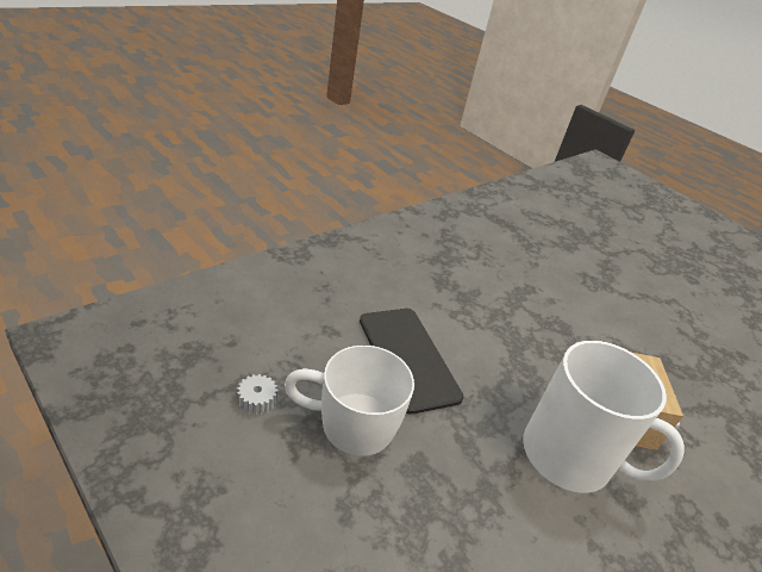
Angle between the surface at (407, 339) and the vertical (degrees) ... 90°
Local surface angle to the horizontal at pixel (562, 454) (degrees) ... 90°
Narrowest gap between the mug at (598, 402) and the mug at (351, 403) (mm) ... 127 mm
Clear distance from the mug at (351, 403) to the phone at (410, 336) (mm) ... 12 mm
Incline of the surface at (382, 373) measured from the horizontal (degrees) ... 87°
